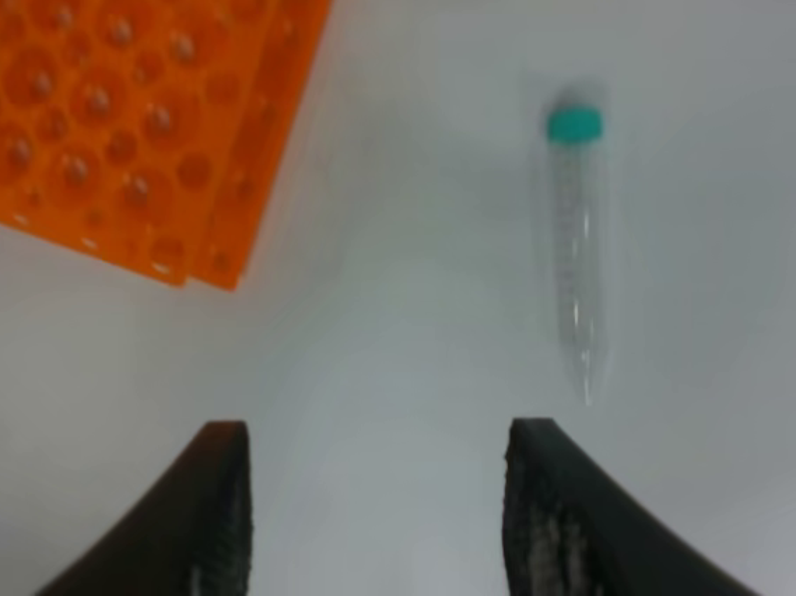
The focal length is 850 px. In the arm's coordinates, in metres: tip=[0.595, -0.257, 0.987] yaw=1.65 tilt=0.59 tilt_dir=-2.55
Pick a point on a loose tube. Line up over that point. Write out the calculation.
Loose tube: at (579, 262)
Going straight down, the gripper lands at: (524, 397)
Gap right in the picture ≈ 0.023 m
Gap up in the picture ≈ 0.055 m
Picture right, in the arm's axes = (cos(yaw), sin(yaw)) = (cos(1.65), sin(1.65)) = (-0.079, 0.997)
Picture up, in the arm's axes = (-sin(yaw), cos(yaw)) = (-0.997, -0.079)
Move = gap right × picture right + gap up × picture up = 0.023 × (-0.079, 0.997) + 0.055 × (-0.997, -0.079) = (-0.057, 0.019) m
New position = tip + move = (0.595, -0.257) + (-0.057, 0.019) = (0.538, -0.238) m
Length of the move = √((-0.057)² + 0.019²) = 0.060 m
Lined up already (within 0.02 m)? 0.060 ≥ 0.02, so no
